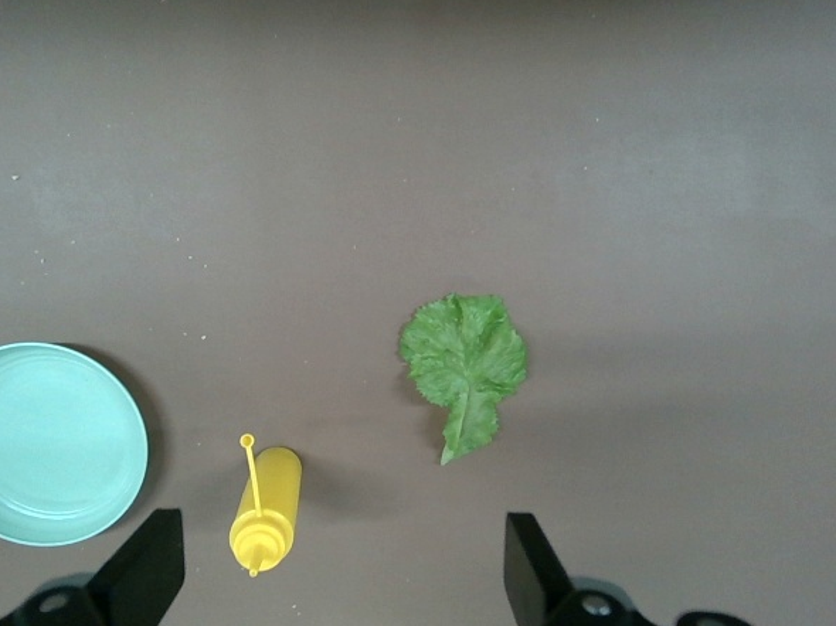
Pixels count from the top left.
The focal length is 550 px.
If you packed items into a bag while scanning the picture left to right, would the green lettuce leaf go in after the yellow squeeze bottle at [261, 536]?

yes

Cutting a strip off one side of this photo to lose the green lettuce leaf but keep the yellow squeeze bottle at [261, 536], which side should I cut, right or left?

right

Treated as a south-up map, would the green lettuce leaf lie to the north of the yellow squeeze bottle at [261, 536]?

no

